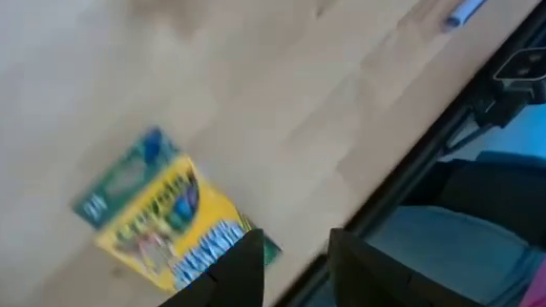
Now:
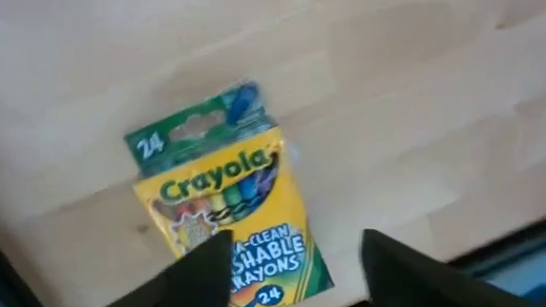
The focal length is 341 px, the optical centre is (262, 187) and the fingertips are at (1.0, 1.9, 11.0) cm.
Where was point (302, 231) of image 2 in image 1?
[237, 219]
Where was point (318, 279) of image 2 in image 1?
[267, 250]
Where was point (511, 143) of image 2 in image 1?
[371, 90]
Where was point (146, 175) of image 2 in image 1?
[100, 229]
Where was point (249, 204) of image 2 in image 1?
[187, 217]
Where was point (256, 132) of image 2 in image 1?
[171, 164]
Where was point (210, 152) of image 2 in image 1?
[143, 193]
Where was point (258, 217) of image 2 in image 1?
[198, 223]
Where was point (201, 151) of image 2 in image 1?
[136, 195]
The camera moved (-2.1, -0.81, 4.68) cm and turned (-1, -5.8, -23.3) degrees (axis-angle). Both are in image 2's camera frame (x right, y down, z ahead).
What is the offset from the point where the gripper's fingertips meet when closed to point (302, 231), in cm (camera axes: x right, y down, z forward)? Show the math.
Same point in image 1: (237, 219)
Lens distortion: small
Without the rotation = (237, 219) rotated by (1, 5.8, 23.3) degrees = (261, 208)
Disparity in x = 261 - 302 = -41 px
Pixels from centre = 261 - 262 = -1 px
Depth = (focal length × move right - pixels from centre × move ahead) / disparity = (341 × (-2.1) - (-1) × 4.68) / (-41) = (-716.1 - (-4.68)) / (-41) = -711.42 / (-41) = 17.4 cm
Right of the camera = (x - centre x) × depth / focal length = (302 - 262) × 17.4 / 341 = 2.0 cm
Down from the camera = (y - centre y) × depth / focal length = (231 - 187) × 17.4 / 341 = 2.2 cm
From the fingertips = (right, down, depth) - fingertips = (2.0, 2.2, 17.4) - (1.0, 1.9, 11.0) = (1.0, 0.3, 6.4) cm
Between the fingers? no
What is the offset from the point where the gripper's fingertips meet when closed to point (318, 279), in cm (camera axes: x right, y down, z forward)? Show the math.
Same point in image 1: (267, 250)
Lens distortion: small
Without the rotation = (267, 250) rotated by (1, 5.8, 23.3) degrees = (276, 248)
Disparity in x = 276 - 318 = -42 px
Pixels from centre = 276 - 262 = 14 px
Depth = (focal length × move right - pixels from centre × move ahead) / disparity = (341 × (-2.1) - 14 × 4.68) / (-42) = (-716.1 - 65.52) / (-42) = -781.62 / (-42) = 18.6 cm
Right of the camera = (x - centre x) × depth / focal length = (318 - 262) × 18.6 / 341 = 3.1 cm
Down from the camera = (y - centre y) × depth / focal length = (279 - 187) × 18.6 / 341 = 5.0 cm
From the fingertips = (right, down, depth) - fingertips = (3.1, 5.0, 18.6) - (1.0, 1.9, 11.0) = (2.1, 3.1, 7.6) cm
Between the fingers? no
